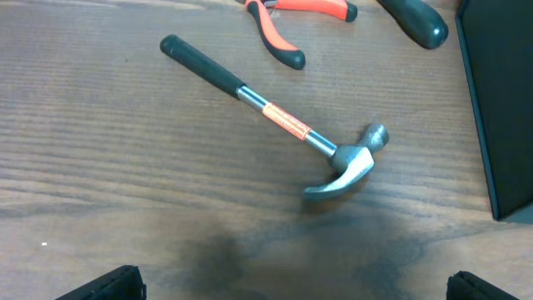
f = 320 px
Sideways bump of the handle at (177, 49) with the gripper: trailing edge is left or right, camera view?
Right
To come at the handle from its side facing the gripper, should you approach it from its left or right, in the camera's view?
Right
